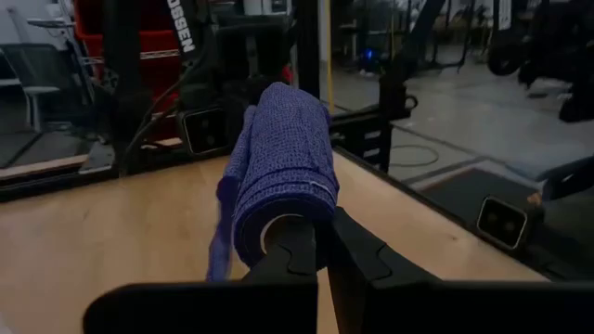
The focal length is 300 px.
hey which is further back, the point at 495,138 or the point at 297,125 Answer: point at 495,138
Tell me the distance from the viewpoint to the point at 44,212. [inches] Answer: 16.8
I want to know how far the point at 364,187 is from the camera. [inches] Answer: 17.7
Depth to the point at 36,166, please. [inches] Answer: 22.1
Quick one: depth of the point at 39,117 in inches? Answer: 93.8
